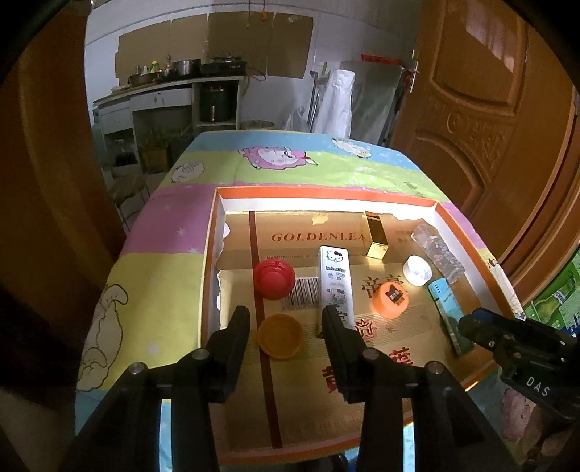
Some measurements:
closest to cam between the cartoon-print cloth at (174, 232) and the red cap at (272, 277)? red cap
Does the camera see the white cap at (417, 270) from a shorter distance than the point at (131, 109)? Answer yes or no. yes
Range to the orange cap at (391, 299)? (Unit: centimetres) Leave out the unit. 16.2
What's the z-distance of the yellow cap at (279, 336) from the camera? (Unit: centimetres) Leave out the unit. 14.1
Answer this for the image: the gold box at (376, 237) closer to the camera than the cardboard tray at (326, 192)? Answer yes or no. yes
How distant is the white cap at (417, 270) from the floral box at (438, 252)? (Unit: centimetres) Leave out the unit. 5.2
